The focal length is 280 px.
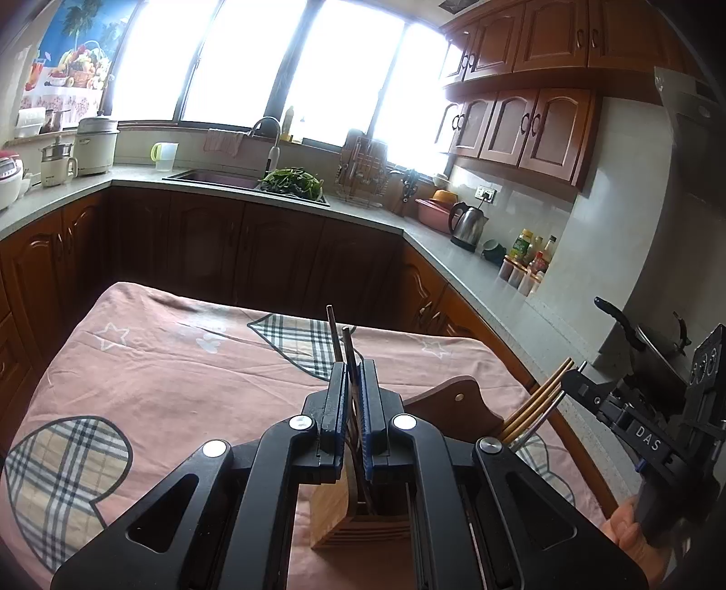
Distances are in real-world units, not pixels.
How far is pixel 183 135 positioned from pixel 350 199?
45.10 inches

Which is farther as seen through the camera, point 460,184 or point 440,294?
point 460,184

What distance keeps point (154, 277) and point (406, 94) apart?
1958mm

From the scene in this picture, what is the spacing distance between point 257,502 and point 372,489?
12.9 cm

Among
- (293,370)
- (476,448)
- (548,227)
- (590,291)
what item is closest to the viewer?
(476,448)

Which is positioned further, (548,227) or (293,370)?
(548,227)

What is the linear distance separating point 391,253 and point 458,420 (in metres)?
1.169

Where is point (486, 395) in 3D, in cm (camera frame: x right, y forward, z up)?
(25.0, 44.6, -17.7)

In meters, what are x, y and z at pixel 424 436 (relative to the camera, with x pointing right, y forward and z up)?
(0.022, 0.073, -0.041)

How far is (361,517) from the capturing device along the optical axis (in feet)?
0.428

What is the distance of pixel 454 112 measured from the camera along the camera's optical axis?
1359 mm

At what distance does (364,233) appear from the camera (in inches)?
48.85

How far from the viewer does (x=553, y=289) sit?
778mm

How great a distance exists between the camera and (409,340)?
54.1 cm

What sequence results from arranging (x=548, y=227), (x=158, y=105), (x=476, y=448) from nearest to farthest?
(x=476, y=448)
(x=548, y=227)
(x=158, y=105)

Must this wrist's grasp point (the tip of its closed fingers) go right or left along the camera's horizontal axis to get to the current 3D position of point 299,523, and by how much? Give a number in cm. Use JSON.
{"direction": "left", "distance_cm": 4.7}

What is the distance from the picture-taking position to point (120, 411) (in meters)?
0.218

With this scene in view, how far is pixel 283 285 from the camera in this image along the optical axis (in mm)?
1314

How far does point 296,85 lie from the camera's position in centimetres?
143.3

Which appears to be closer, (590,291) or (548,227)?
(590,291)

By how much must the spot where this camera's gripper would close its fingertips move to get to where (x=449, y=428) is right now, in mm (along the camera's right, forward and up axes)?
(74, 49, -60)

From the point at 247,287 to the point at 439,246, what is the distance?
91.9 cm

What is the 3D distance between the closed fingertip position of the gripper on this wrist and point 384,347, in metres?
0.374

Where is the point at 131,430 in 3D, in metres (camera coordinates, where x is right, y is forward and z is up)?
(-0.234, 0.208, -0.143)

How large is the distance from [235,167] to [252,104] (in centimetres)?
50.2

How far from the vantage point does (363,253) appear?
128.7 centimetres

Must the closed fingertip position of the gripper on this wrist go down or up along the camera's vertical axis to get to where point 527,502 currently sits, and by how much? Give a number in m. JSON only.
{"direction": "down", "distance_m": 0.018}
